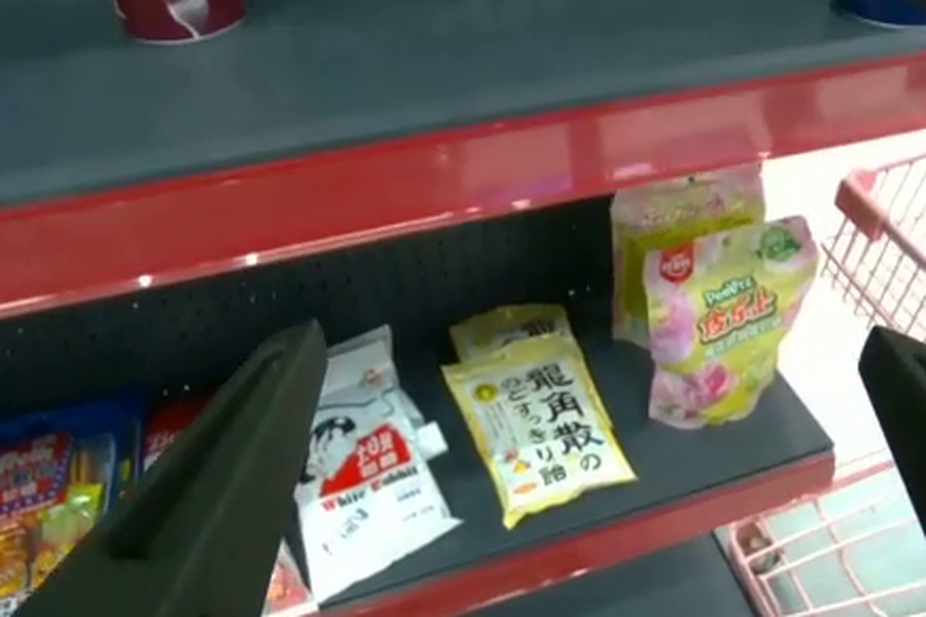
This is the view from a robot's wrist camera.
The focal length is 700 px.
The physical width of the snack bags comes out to 5.1 in.
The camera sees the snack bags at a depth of 26.6 in.
